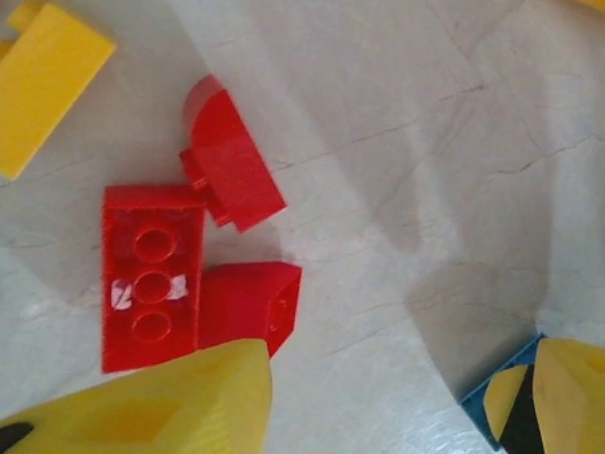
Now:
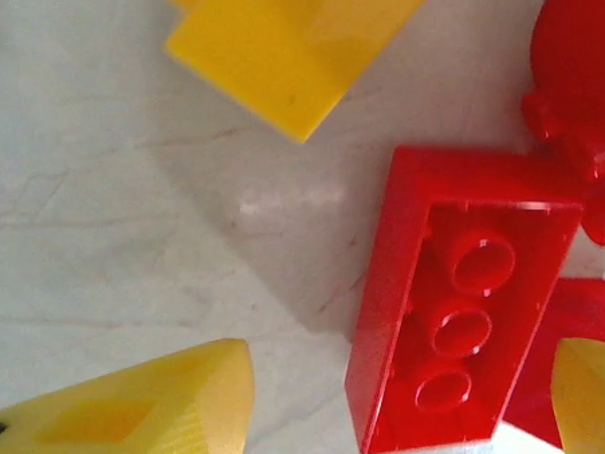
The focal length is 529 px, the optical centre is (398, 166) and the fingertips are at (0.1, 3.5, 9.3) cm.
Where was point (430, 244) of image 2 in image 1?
[115, 234]
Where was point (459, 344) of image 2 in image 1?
[154, 295]
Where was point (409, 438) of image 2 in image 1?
[138, 360]
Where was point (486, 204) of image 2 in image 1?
[142, 208]
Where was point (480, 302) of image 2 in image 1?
[159, 267]
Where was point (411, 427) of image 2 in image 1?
[137, 353]
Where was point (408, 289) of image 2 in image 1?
[105, 262]
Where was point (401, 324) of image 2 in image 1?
[107, 284]
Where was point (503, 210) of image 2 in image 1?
[155, 211]
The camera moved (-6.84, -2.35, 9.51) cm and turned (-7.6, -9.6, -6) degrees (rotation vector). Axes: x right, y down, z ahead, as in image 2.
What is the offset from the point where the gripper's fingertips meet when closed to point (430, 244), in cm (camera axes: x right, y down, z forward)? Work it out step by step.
Match in image 1: (115, 234)
Lens distortion: small
Without the rotation = (115, 234) rotated by (7.6, 9.6, 6) degrees = (220, 138)
Shift in x = 220 − 430 = -210 px
Pixels from centre = 220 − 398 = -178 px
Depth = (focal length × move right − pixels from centre × move ahead) ÷ shift = (529 × (-6.84) − (-178) × 9.51) ÷ (-210) = (-3618.36 − (-1692.78)) ÷ (-210) = -1925.58 ÷ (-210) = 9.2 cm
Right of the camera = (x − centre x) × depth ÷ focal length = (430 − 398) × 9.2 ÷ 529 = 0.6 cm
Down from the camera = (y − centre y) × depth ÷ focal length = (244 − 166) × 9.2 ÷ 529 = 1.4 cm
Offset = (right, down, depth) − fingertips = (0.6, 1.4, 9.2) − (0.1, 3.5, 9.3) = (0.5, -2.1, -0.1) cm
Between the fingers? no
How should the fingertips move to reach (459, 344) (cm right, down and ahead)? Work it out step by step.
Match in image 1: (154, 295)
Lens distortion: small
Without the rotation = (154, 295) rotated by (7.6, 9.6, 6) degrees = (251, 198)
Shift in x = 251 − 459 = -208 px
Pixels from centre = 251 − 398 = -147 px
Depth = (focal length × move right − pixels from centre × move ahead) ÷ shift = (529 × (-6.84) − (-147) × 9.51) ÷ (-208) = (-3618.36 − (-1397.97)) ÷ (-208) = -2220.39 ÷ (-208) = 10.7 cm
Right of the camera = (x − centre x) × depth ÷ focal length = (459 − 398) × 10.7 ÷ 529 = 1.2 cm
Down from the camera = (y − centre y) × depth ÷ focal length = (344 − 166) × 10.7 ÷ 529 = 3.6 cm
Offset = (right, down, depth) − fingertips = (1.2, 3.6, 10.7) − (0.1, 3.5, 9.3) = (1.1, 0.1, 1.4) cm
Between the fingers? maybe
